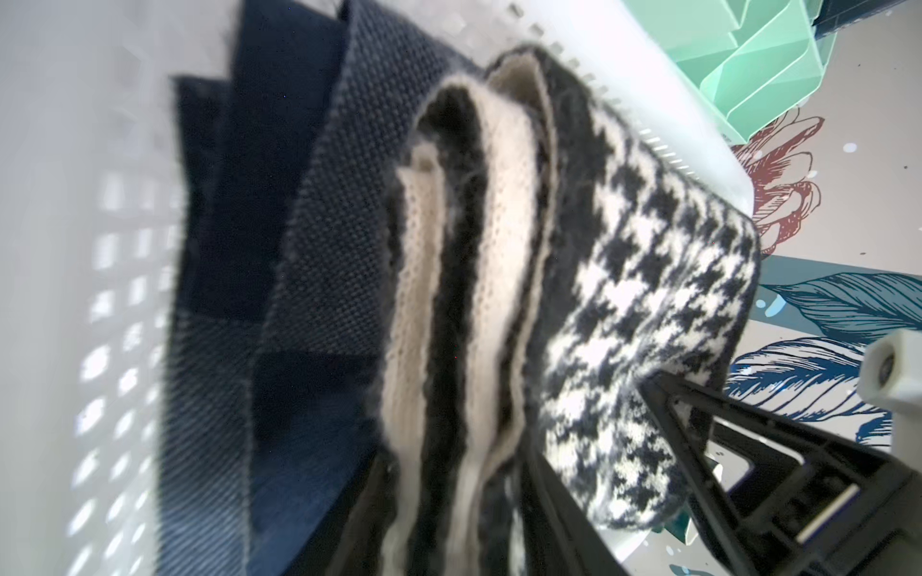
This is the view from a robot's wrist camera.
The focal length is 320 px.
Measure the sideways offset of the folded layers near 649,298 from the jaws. Right 67 mm.
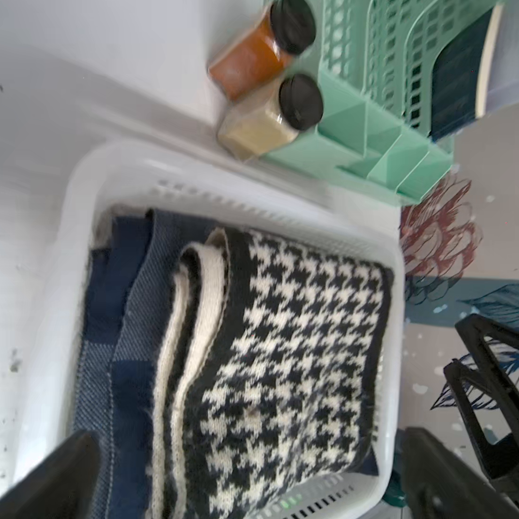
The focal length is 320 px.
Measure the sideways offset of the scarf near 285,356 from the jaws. Right 26 mm.
